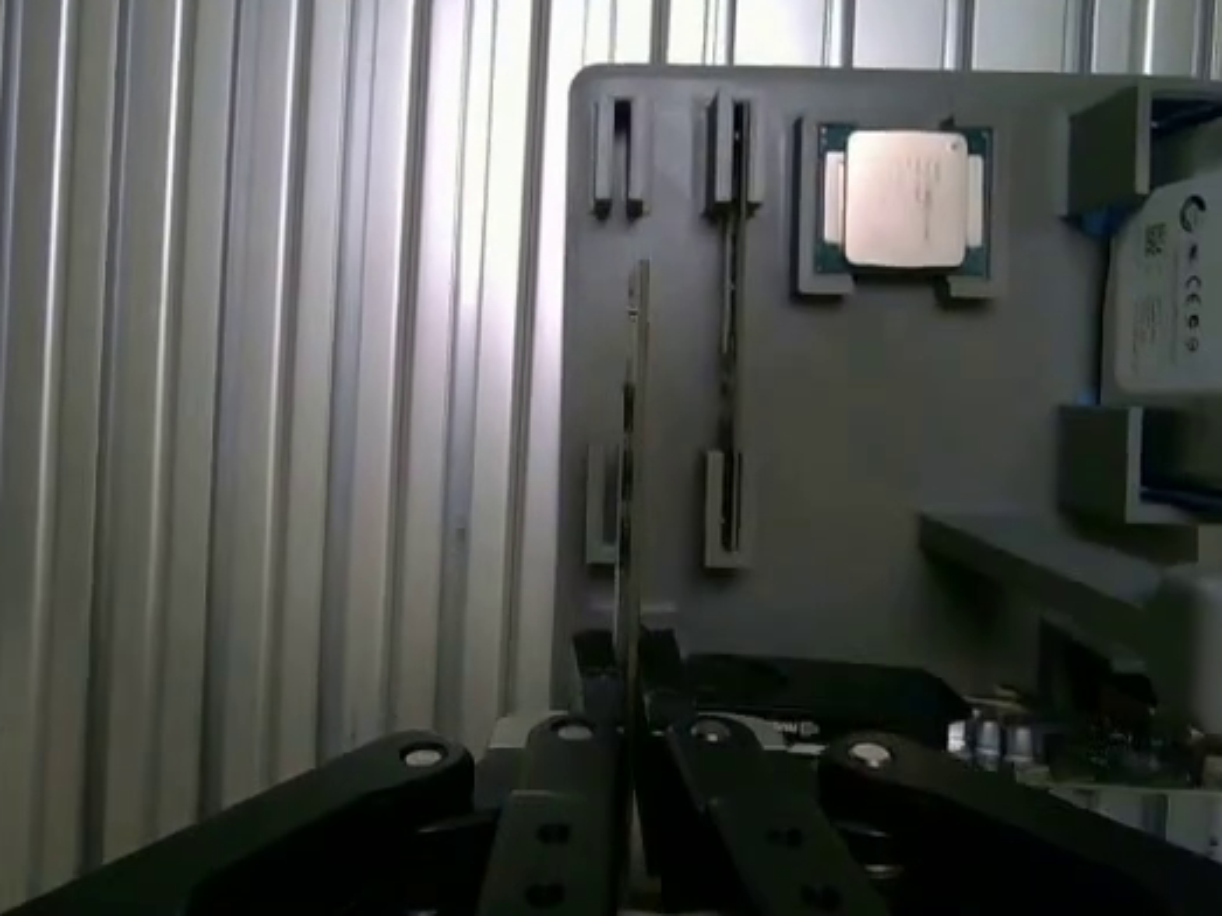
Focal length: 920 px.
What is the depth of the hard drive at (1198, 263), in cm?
24.9
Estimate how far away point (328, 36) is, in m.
0.310
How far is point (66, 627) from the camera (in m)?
0.311
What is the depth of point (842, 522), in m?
0.296
